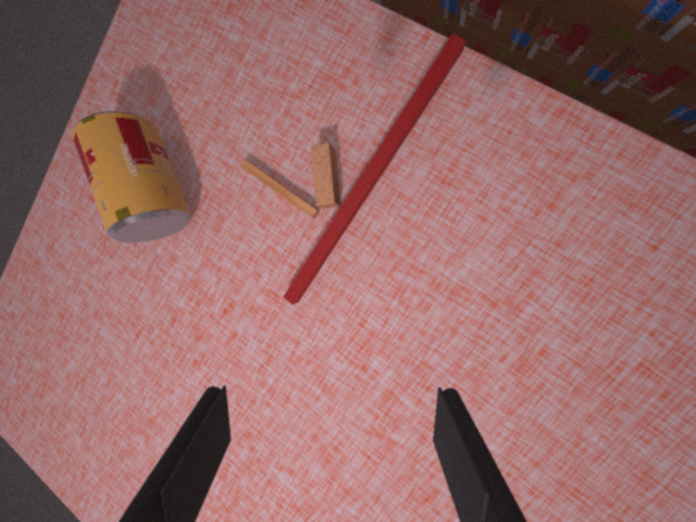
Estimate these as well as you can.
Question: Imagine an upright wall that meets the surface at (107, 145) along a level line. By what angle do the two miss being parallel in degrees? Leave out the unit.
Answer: 65

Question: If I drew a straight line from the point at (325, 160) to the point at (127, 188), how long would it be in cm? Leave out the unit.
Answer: 18.0

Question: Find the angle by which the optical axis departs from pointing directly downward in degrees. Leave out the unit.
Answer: 14

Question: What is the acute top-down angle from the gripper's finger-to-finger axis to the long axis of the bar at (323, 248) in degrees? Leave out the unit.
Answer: 56

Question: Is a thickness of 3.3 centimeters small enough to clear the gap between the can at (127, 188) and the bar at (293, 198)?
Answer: yes

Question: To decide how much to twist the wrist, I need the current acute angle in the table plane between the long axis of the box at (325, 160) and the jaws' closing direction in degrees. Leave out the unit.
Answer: 84

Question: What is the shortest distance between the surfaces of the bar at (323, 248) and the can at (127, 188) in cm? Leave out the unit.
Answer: 12.8

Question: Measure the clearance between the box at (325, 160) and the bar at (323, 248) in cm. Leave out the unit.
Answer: 0.4

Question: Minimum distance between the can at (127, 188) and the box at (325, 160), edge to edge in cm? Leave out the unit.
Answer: 13.6

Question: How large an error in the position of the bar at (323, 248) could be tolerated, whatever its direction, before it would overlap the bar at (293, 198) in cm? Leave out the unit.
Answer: 2.0

